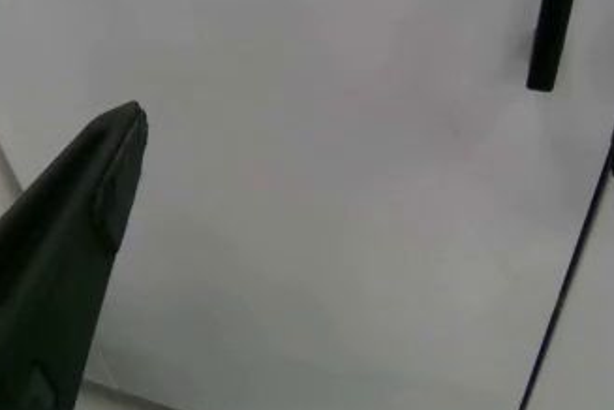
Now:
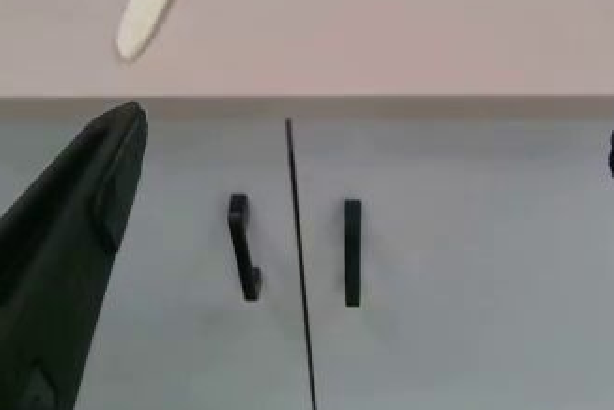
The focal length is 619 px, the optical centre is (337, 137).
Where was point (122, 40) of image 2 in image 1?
out of view
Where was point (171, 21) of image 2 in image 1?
out of view
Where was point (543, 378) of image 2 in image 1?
out of view
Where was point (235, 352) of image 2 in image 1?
[442, 239]
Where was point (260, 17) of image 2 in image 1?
out of view
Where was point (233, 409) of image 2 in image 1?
[398, 344]
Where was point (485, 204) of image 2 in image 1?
out of view
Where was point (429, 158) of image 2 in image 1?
out of view
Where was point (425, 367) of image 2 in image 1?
out of view
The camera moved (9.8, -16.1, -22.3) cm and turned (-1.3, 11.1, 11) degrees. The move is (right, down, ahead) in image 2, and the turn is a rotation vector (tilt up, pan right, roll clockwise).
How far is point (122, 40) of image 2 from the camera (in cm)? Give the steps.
Match in image 1: out of view, so can't triangulate
Depth ≈ 39.2 cm
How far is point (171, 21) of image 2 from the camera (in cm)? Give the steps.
Match in image 1: out of view, so can't triangulate
Depth ≈ 42.0 cm
